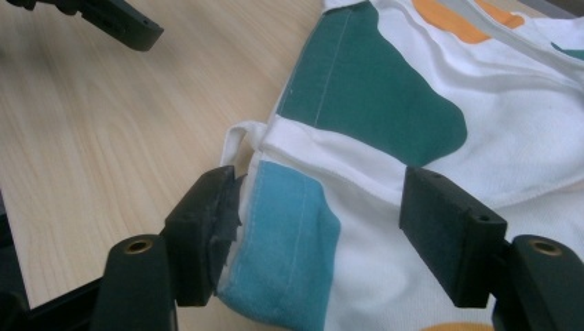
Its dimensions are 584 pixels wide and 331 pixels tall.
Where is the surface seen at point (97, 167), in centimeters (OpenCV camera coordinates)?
(-12.2, 0.1, 18.7)

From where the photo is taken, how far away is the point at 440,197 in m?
0.08

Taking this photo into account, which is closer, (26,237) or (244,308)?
(244,308)

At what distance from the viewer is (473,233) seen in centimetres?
6.7

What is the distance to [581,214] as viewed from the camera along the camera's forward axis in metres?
0.20

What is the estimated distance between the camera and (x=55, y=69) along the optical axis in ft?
0.76

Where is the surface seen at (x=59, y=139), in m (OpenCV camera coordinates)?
(-0.152, -0.017, 0.195)

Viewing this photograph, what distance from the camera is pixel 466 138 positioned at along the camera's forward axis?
0.775ft

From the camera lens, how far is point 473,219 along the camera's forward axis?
0.07 meters

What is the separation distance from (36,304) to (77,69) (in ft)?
0.57

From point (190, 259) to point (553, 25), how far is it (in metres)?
0.52

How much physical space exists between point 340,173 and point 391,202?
35 mm

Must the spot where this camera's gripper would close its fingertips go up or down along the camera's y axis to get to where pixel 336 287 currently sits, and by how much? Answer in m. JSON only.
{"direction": "down", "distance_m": 0.059}

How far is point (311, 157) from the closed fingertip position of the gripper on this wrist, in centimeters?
7.6

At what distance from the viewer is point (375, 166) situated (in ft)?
0.64

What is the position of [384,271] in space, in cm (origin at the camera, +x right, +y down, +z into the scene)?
(5.3, 6.0, 16.9)

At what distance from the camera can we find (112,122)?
20.8 cm

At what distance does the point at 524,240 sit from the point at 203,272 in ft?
0.23

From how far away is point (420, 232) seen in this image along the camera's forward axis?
0.09m

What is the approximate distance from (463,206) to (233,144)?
0.15 m

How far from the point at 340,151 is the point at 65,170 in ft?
0.57

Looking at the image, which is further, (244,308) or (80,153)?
(80,153)

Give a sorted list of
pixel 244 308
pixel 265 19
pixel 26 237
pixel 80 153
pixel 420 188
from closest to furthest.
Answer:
pixel 420 188
pixel 244 308
pixel 26 237
pixel 80 153
pixel 265 19

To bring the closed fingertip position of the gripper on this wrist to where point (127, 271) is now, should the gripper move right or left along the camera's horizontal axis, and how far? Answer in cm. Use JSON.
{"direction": "left", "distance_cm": 4.0}

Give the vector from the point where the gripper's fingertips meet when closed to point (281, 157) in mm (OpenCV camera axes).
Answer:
(-15, -11, 71)

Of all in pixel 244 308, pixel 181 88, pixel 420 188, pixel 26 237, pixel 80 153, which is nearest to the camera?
pixel 420 188

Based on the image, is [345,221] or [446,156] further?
[446,156]
